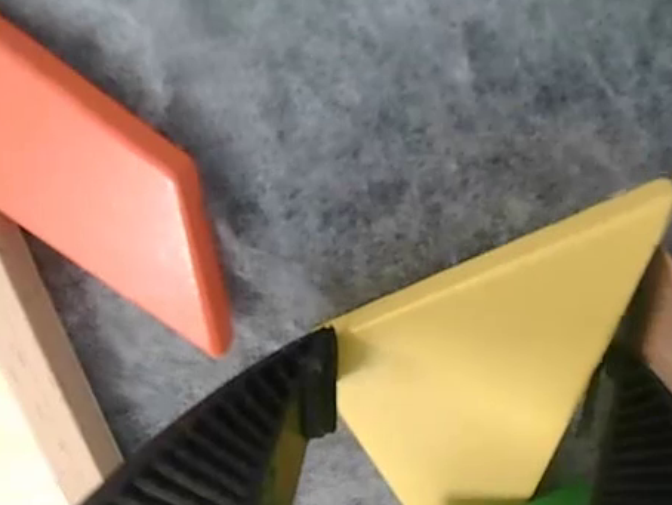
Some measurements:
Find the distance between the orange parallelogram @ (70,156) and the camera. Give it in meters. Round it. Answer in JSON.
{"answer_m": 0.11}
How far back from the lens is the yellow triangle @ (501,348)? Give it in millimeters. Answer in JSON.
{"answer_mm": 117}
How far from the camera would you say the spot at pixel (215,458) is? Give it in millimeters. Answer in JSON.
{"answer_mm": 92}
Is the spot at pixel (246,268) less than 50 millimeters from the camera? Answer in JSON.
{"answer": false}
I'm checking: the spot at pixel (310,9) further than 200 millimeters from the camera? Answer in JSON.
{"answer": false}
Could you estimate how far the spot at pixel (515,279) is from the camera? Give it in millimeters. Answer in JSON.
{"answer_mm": 110}
